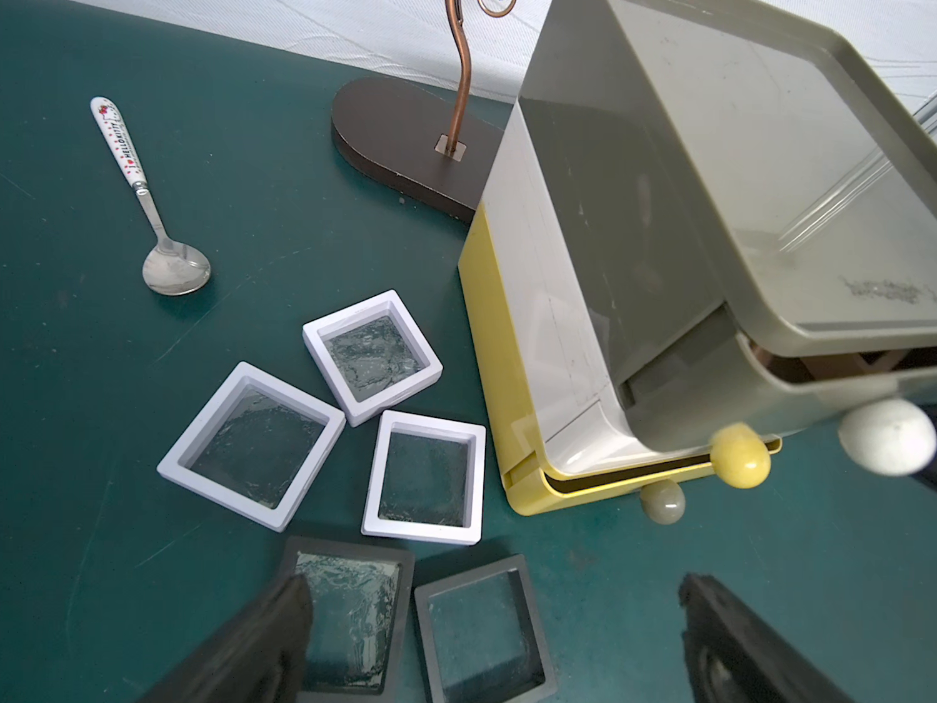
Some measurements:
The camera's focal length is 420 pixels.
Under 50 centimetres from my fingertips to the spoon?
yep

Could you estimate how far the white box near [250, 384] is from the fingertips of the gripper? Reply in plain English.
The separation between the fingertips and the white box near [250, 384] measures 22.0 centimetres.

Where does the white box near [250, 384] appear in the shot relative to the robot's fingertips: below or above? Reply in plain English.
The white box near [250, 384] appears above the robot's fingertips in the shot.

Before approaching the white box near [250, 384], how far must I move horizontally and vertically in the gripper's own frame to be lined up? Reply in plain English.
To line the gripper up with the white box near [250, 384] in its own frame, it should move 14.8 centimetres to the left and 3.6 centimetres down.

